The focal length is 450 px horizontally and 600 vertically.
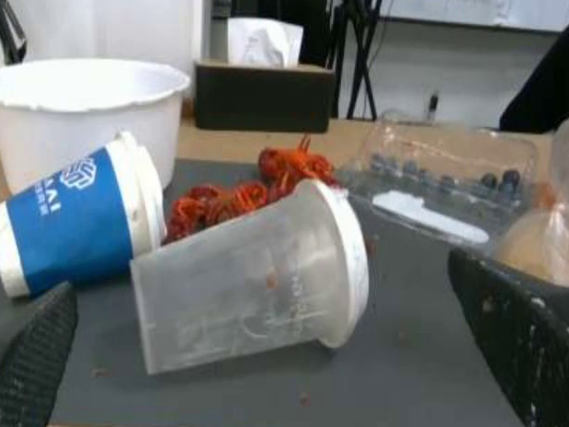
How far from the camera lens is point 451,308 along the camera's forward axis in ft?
1.291

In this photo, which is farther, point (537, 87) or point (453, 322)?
point (537, 87)

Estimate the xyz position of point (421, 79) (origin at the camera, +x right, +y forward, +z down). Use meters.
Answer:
(0.804, 2.846, -0.597)

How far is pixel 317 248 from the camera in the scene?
28.8 cm

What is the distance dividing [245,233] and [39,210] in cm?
15.9

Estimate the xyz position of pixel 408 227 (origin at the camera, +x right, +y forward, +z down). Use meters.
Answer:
(0.133, 0.512, 0.012)

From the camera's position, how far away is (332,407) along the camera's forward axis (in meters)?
0.285

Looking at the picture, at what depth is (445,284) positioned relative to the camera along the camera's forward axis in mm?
423

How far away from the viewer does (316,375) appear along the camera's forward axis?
0.306m

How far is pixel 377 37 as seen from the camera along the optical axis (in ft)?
8.949

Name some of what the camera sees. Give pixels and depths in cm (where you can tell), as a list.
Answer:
- beige ball (551, 238): 39.4 cm
- clear tray (437, 177)

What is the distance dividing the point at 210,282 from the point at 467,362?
194 millimetres

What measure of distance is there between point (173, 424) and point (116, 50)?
0.623m

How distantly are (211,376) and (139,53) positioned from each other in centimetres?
58.0

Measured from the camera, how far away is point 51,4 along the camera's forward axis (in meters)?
0.743

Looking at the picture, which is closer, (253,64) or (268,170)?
(268,170)

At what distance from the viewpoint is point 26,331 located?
87 millimetres

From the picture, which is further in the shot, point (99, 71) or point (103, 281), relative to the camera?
point (99, 71)
